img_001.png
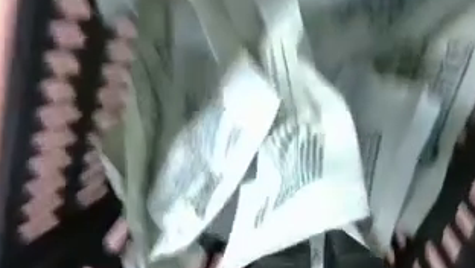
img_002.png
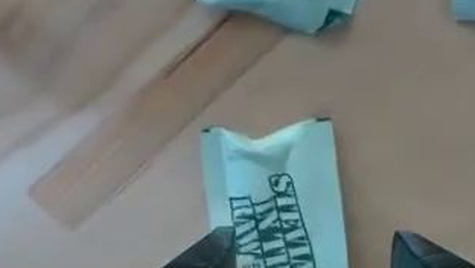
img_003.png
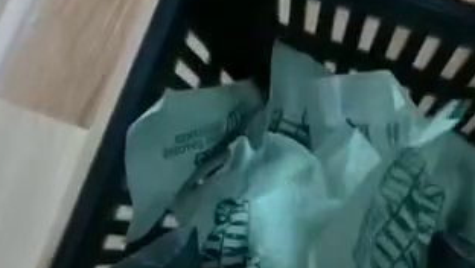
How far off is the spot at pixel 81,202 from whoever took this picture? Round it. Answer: 10 cm
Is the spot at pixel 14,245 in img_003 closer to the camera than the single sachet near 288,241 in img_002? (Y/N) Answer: N
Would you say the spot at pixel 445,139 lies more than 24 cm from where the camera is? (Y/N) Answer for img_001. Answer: N
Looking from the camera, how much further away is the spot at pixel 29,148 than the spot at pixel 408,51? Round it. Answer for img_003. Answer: 5 cm
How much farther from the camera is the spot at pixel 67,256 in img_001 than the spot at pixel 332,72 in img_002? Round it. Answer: 4 cm
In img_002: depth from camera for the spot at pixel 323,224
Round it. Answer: 12 cm
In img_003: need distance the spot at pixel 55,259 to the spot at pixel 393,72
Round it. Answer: 9 cm
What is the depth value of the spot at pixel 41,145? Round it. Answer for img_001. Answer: 13 cm
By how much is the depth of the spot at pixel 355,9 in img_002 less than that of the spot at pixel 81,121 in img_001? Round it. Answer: 3 cm
